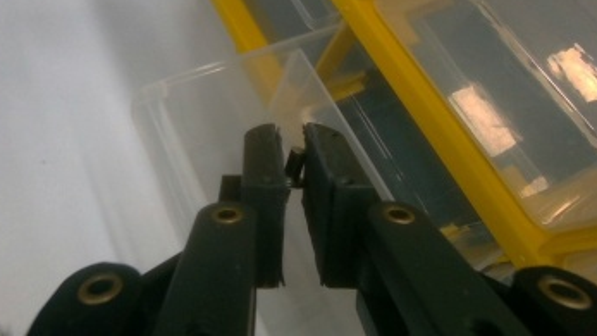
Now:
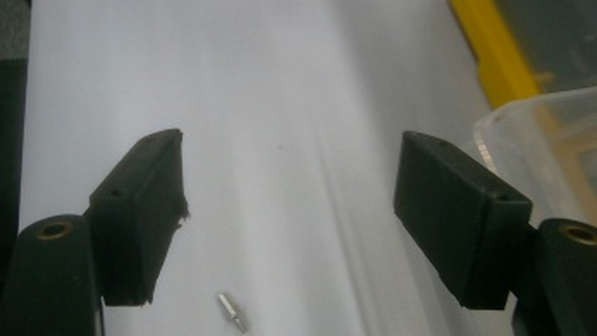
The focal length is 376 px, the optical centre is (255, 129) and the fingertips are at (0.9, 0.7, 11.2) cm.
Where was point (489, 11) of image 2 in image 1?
[236, 2]
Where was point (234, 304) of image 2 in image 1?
out of view
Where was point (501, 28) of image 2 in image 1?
[246, 15]
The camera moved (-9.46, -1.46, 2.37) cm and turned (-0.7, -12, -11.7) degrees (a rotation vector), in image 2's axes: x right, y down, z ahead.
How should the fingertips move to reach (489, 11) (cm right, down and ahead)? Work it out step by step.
Match in image 1: (236, 2)
Lens distortion: small
Corrected for the turn = (236, 2) rotated by (0.7, 12, 11.7) degrees = (342, 1)
Disparity in x = 342 − 489 = -147 px
Pixels from centre = 342 − 255 = 87 px
Depth = (focal length × move right − pixels from centre × move ahead) / disparity = (376 × (-9.46) − 87 × 2.37) / (-147) = (-3556.96 − 206.19) / (-147) = -3763.15 / (-147) = 25.6 cm
Right of the camera ≈ 16.1 cm
Down from the camera ≈ -8.1 cm
From the fingertips = (right, down, depth) − fingertips = (16.1, -8.1, 25.6) − (0.9, 0.7, 11.2) = (15.2, -8.8, 14.4) cm
Between the fingers? no
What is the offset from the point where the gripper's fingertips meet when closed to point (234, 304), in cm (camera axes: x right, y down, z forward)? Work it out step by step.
Match in image 1: out of view, so can't triangulate
Estimated depth ≈ 18.8 cm
Right of the camera ≈ -1.0 cm
Down from the camera ≈ 8.9 cm
From the fingertips = (right, down, depth) − fingertips = (-1.0, 8.9, 18.8) − (0.9, 0.7, 11.2) = (-1.9, 8.2, 7.6) cm
Between the fingers? no
